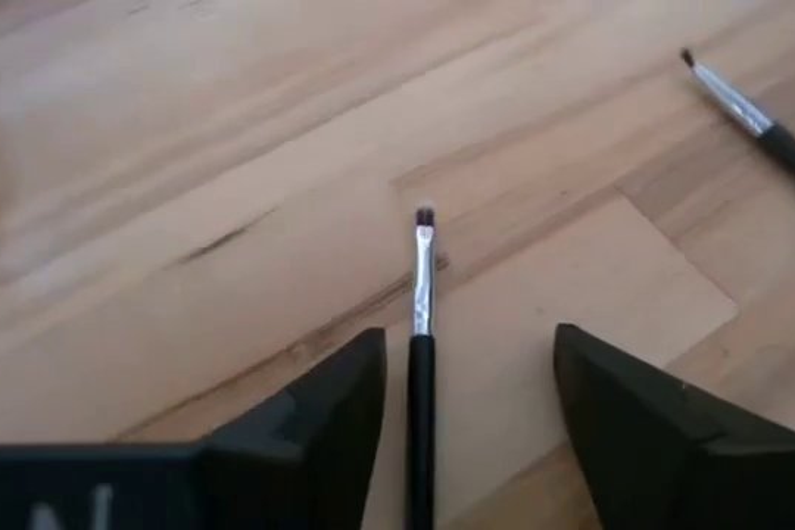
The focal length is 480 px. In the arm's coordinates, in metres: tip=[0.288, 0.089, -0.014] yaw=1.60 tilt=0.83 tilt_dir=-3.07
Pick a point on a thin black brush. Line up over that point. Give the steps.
Thin black brush: at (421, 370)
Where the gripper would land: (473, 352)
Gap right in the image: about -0.011 m
Gap up in the image: about -0.005 m
Image right, in the arm's axes = (cos(yaw), sin(yaw)) = (cos(1.60), sin(1.60)) = (-0.029, 1.000)
Image up, in the arm's axes = (-sin(yaw), cos(yaw)) = (-1.000, -0.029)
Move = gap right * image right + gap up * image up = -0.011 * (-0.029, 1.000) + (-0.005) * (-1.000, -0.029) = (0.005, -0.011) m
New position = tip + move = (0.288, 0.089) + (0.005, -0.011) = (0.293, 0.078) m
Distance to move = sqrt(0.005^2 + (-0.011)^2) = 0.012 m
Already lined up (within 0.02 m)? 0.012 < 0.02, so yes
